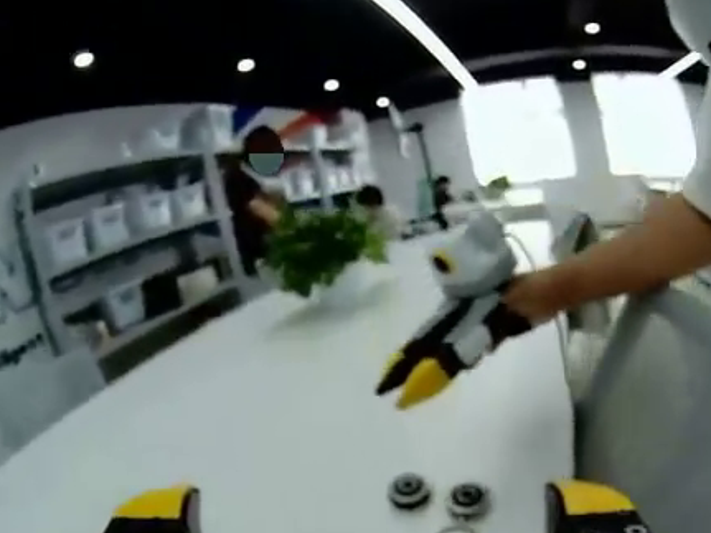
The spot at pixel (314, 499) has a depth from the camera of 0.3 m.
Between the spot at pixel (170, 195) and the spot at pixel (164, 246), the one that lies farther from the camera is the spot at pixel (164, 246).
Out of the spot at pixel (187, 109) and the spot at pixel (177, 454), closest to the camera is the spot at pixel (177, 454).
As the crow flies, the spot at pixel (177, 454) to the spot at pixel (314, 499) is 0.3 m.
